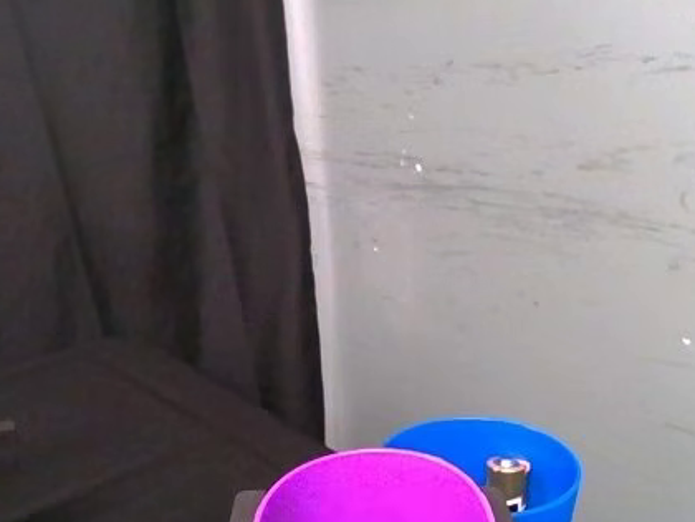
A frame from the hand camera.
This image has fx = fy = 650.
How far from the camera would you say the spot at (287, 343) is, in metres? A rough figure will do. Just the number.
0.94

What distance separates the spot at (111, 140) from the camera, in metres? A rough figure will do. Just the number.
0.79

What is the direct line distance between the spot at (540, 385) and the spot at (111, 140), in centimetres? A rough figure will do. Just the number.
58

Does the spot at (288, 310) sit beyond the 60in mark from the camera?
no

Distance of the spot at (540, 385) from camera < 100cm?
yes

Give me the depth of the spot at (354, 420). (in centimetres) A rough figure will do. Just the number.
102

